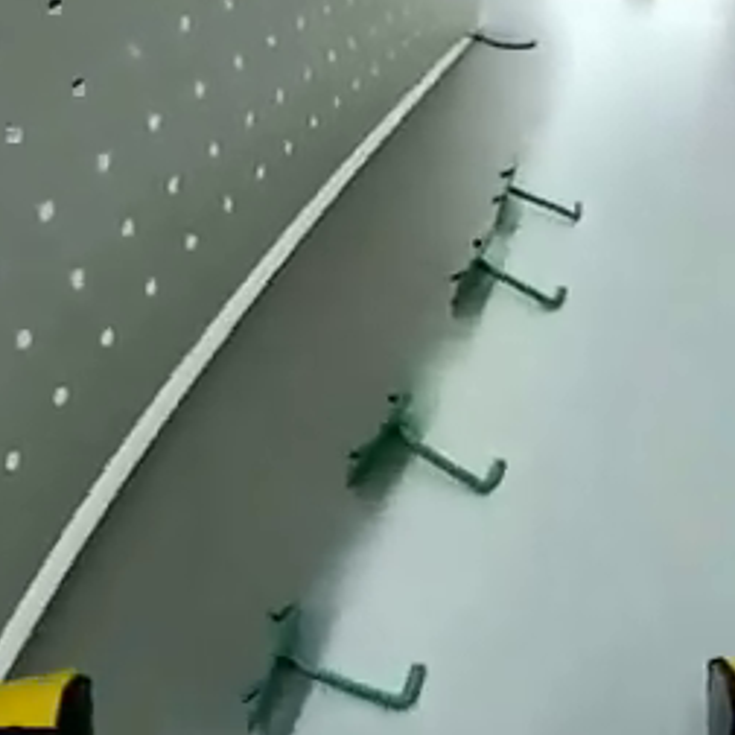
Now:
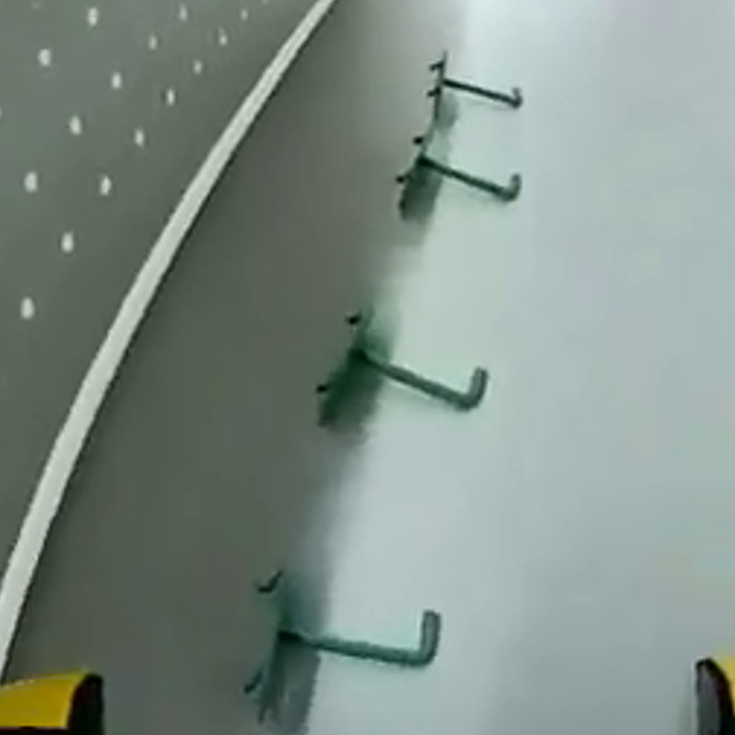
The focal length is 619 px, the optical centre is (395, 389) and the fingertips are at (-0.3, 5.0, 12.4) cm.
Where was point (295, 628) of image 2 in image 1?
[295, 657]
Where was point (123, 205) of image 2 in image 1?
[198, 266]
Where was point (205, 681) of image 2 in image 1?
[207, 689]
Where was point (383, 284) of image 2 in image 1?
[426, 371]
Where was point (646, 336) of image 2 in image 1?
[661, 447]
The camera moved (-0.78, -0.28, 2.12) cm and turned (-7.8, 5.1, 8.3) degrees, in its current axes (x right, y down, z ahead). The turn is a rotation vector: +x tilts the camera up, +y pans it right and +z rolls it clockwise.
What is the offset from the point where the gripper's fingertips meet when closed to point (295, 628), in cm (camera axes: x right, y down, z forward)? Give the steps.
In image 1: (295, 657)
Lens distortion: too large to triangulate
Depth ≈ 15.4 cm
Right of the camera ≈ -2.6 cm
Down from the camera ≈ 6.3 cm
Offset = (right, down, depth) - fingertips = (-2.6, 6.3, 15.4) - (-0.3, 5.0, 12.4) = (-2.3, 1.3, 3.0) cm
Between the fingers? no
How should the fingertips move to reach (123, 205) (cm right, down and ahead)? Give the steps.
In image 1: (198, 266)
Lens distortion: too large to triangulate
Depth ≈ 19.4 cm
Right of the camera ≈ -9.5 cm
Down from the camera ≈ -6.4 cm
Offset = (right, down, depth) - fingertips = (-9.5, -6.4, 19.4) - (-0.3, 5.0, 12.4) = (-9.2, -11.4, 7.0) cm
Between the fingers? no
